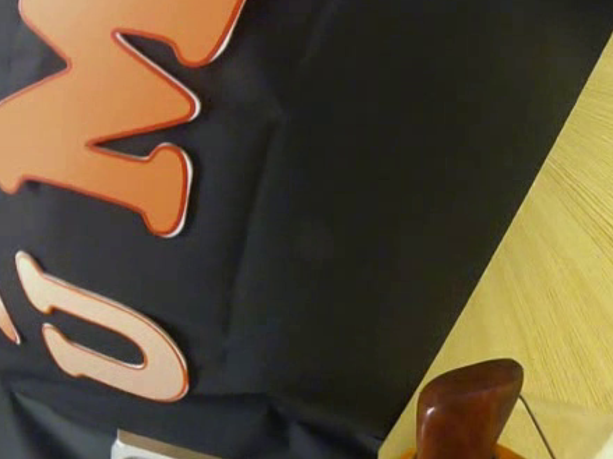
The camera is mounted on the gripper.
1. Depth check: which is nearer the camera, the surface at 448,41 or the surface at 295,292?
That's the surface at 448,41.
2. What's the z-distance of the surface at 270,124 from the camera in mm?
That's 460 millimeters.
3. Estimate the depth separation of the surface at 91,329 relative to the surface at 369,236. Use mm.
Just about 159 millimeters.
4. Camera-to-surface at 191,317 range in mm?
Roughly 605 millimeters.
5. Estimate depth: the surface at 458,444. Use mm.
That's 91 millimeters.
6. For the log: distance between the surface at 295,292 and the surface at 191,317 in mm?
Best guess: 171 millimeters.
